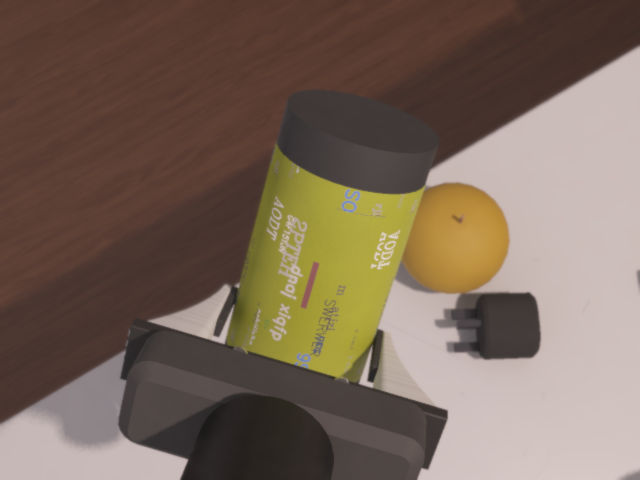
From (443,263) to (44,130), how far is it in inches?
36.10

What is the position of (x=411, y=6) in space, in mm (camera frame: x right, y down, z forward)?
(133, -339, 1458)

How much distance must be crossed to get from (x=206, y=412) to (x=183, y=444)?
0.014 m

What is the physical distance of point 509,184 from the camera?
69.3 cm

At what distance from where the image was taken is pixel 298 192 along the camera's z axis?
0.336m

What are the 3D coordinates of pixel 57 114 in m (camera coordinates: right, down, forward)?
(-0.366, -0.175, 1.400)

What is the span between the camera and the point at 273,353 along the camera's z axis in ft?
1.177

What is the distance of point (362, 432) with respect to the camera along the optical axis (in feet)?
0.980

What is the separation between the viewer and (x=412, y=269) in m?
0.633

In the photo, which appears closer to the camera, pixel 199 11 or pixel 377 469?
pixel 377 469

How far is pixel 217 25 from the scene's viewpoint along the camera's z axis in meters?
1.445

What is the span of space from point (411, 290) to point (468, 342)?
0.171ft

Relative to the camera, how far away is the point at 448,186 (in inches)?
24.89

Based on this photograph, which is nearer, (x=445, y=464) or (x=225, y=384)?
(x=225, y=384)

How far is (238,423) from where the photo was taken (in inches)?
10.99

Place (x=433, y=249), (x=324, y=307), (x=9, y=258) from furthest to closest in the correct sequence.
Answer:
(x=9, y=258) > (x=433, y=249) > (x=324, y=307)

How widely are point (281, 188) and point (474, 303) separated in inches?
13.80
